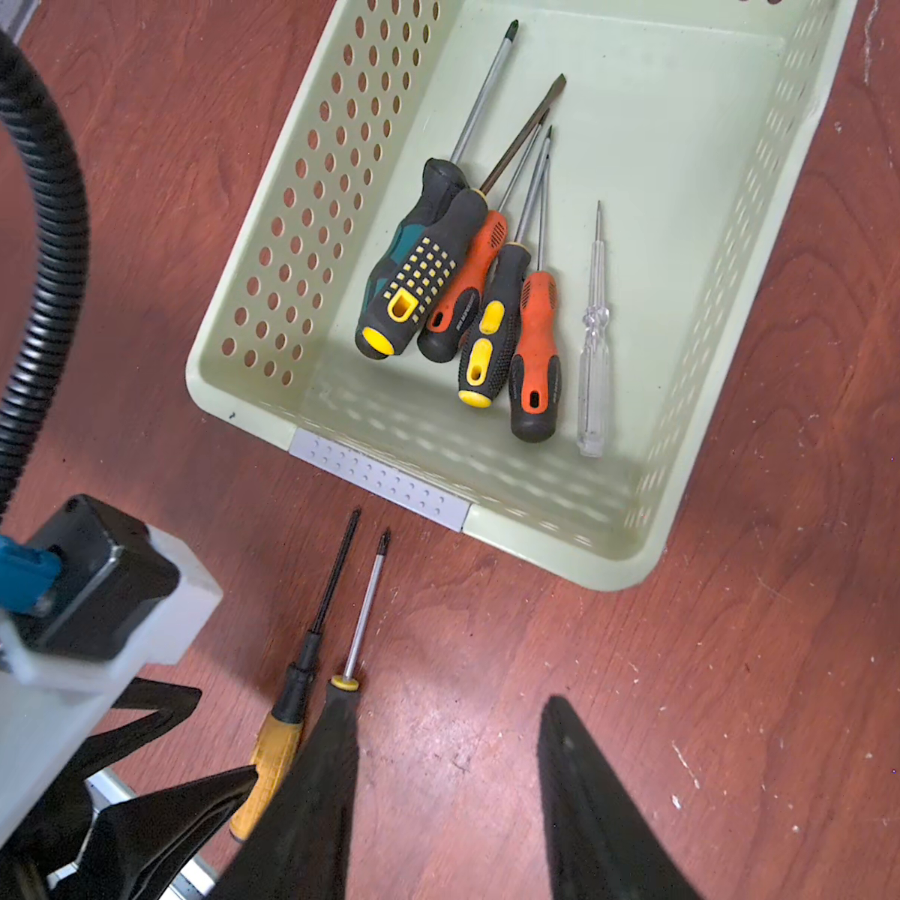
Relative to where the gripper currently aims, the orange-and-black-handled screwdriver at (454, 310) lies 0.2 in left and 1.1 in up.
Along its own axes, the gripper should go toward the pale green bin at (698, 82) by 5.0 in right and 5.1 in up.
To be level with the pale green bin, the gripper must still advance 10.5 in.
